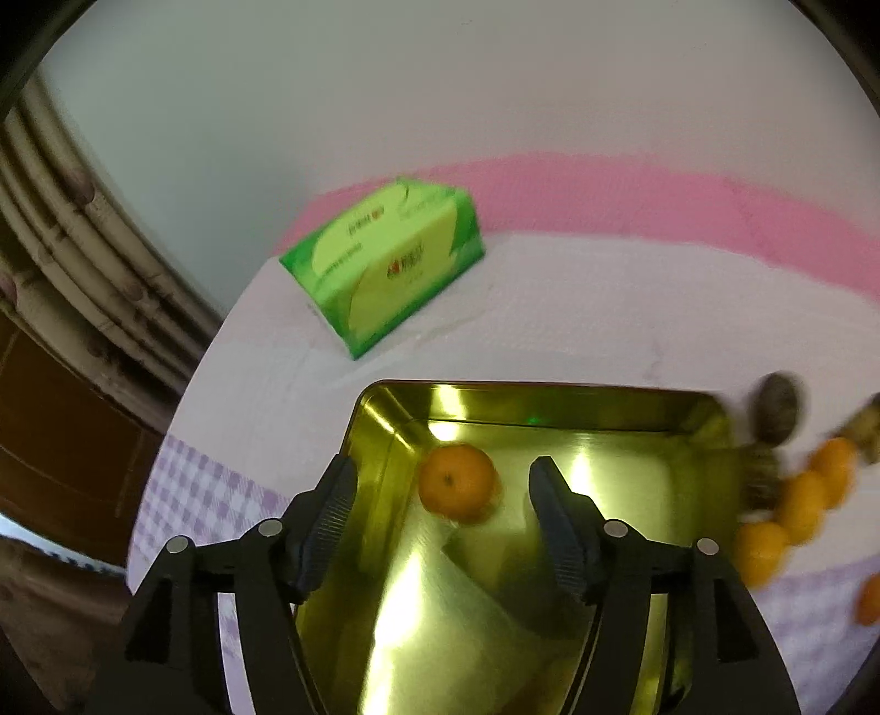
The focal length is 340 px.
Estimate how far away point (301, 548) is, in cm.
6.8
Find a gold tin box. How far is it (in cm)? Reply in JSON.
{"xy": [632, 404], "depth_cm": 13.0}
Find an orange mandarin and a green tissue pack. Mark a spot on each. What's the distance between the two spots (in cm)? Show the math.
Orange mandarin: pixel (457, 483), depth ≈ 14.3 cm
Green tissue pack: pixel (384, 267), depth ≈ 20.7 cm
Offset across the image ≈ 12.3 cm
Depth offset = 20.7 − 14.3 = 6.4 cm
Distance = √(offset across the image² + depth offset²) = √(12.3² + 6.4²) = 13.9 cm
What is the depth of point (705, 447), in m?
0.124
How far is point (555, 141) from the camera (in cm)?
29.8
